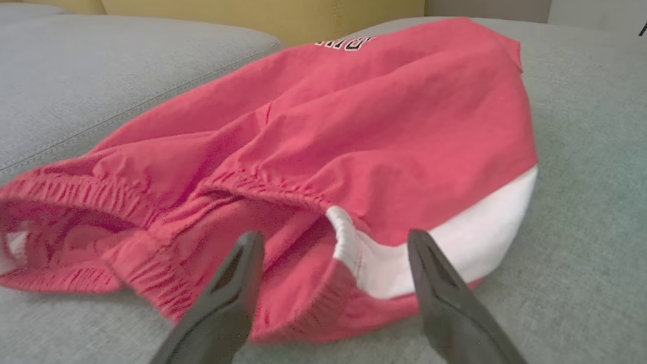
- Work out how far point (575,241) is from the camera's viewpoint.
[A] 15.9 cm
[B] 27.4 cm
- [A]
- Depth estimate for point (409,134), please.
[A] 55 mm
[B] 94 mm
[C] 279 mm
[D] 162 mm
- [D]
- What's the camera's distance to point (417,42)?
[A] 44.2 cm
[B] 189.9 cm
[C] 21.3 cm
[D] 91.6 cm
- [C]
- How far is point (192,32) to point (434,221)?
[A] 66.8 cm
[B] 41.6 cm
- [A]
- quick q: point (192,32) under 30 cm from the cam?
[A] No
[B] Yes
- [A]
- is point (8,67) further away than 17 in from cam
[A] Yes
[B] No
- [A]
